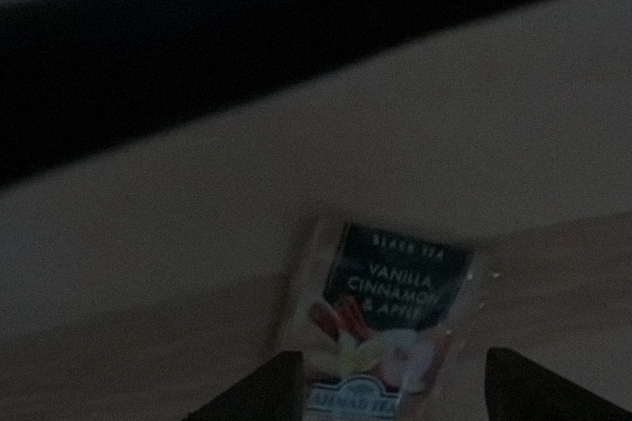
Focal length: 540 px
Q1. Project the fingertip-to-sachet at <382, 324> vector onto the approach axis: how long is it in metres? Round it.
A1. ~0.07m

